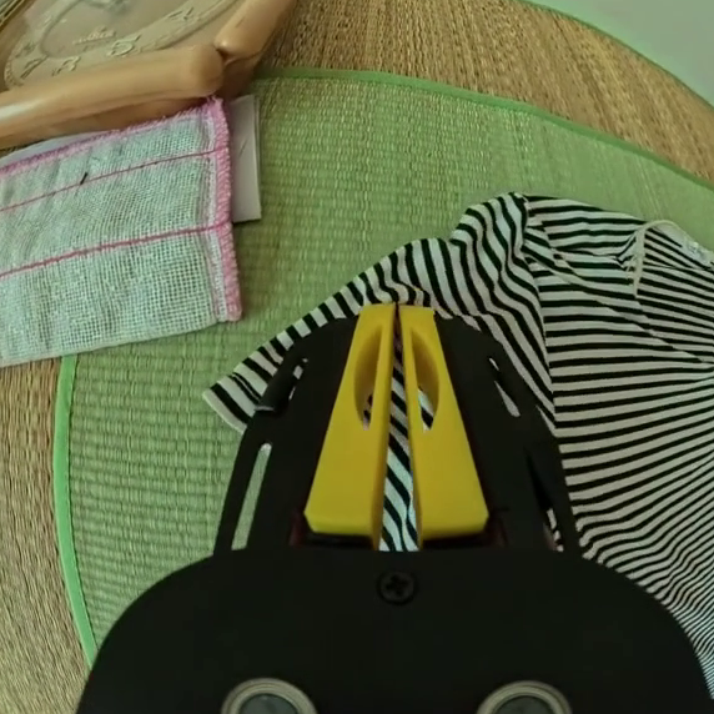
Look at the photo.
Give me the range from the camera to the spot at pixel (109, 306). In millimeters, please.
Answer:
It's about 216 millimeters away.
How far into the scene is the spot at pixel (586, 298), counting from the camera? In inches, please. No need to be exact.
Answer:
Looks like 10 inches.
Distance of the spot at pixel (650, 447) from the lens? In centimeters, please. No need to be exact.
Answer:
Roughly 25 centimeters from the viewpoint.
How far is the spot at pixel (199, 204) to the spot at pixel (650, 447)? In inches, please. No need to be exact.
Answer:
Roughly 17 inches.
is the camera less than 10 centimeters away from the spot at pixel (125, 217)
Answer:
no
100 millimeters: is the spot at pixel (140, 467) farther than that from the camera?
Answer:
yes
